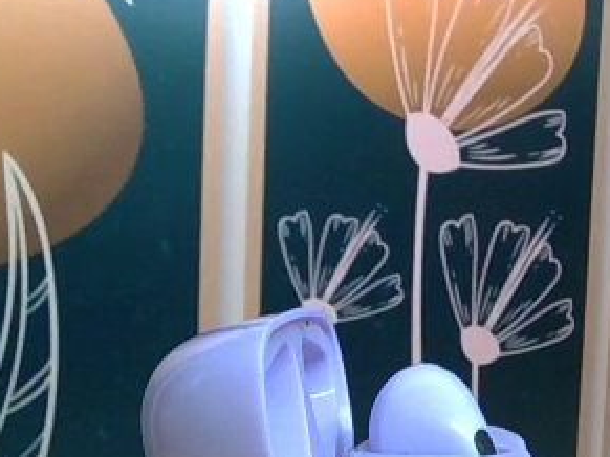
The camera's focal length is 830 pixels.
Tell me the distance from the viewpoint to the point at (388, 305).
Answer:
about 25.3 in
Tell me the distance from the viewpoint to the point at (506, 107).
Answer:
about 26.7 in
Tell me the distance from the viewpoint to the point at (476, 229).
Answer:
about 26.4 in
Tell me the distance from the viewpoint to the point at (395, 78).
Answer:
about 25.1 in
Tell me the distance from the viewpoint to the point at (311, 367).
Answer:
about 3.5 in
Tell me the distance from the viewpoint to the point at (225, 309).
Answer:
about 23.2 in
